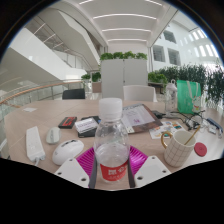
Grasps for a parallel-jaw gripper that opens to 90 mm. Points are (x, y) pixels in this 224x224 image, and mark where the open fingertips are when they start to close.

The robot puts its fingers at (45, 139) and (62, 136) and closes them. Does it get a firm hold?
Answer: Yes

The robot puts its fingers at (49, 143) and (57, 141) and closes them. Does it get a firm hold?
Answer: No

